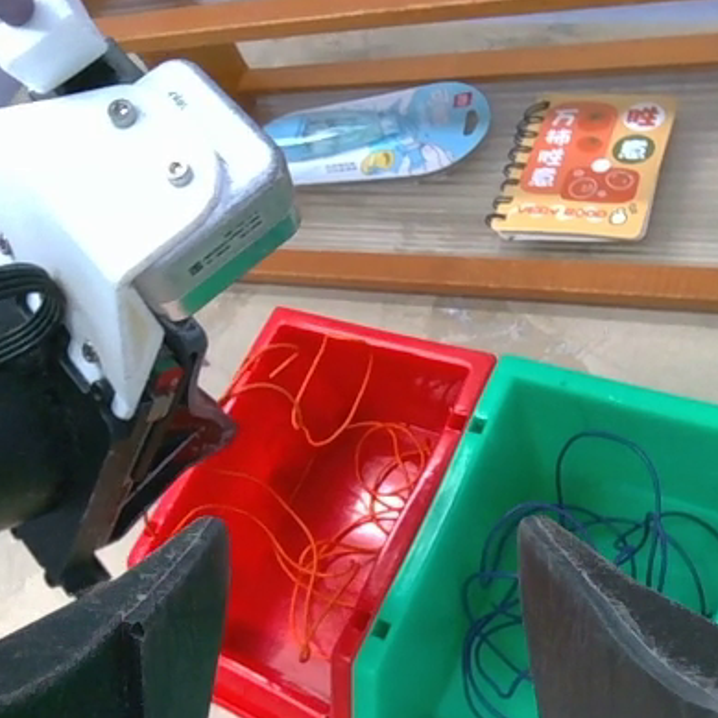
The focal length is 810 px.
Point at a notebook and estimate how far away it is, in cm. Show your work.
Location: (586, 159)
Opposite edges: (504, 167), (659, 167)
Apparent size = 659 - 504 = 155 px
Real size ≈ 8.3 cm
Depth = focal length * real size / apparent size = 810 * 8.3 / 155 = 43.4 cm
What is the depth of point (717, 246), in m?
0.410
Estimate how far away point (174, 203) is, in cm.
16.1
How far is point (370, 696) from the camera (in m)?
0.295
